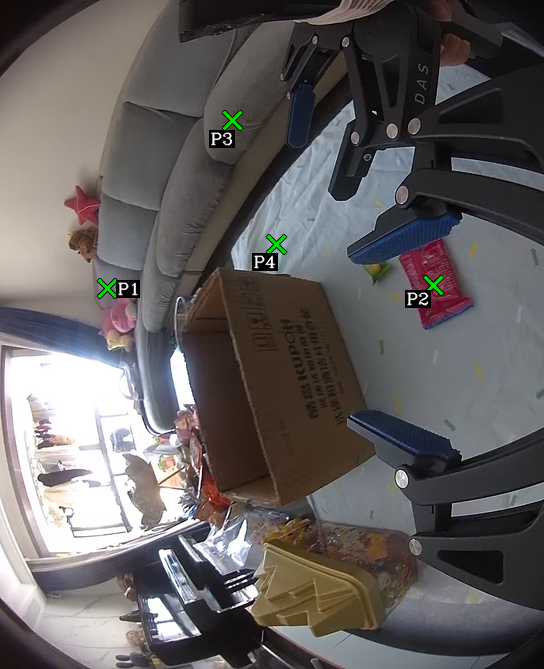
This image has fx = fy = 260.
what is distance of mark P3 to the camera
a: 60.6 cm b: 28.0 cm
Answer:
a
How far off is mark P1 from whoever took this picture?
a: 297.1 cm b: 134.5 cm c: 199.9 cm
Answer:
c
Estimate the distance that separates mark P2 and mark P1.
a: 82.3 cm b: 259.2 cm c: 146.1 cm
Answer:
b
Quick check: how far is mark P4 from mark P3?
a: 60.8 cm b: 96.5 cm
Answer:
a
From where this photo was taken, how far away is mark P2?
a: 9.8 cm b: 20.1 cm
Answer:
b
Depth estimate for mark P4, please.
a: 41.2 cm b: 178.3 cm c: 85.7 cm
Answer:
a
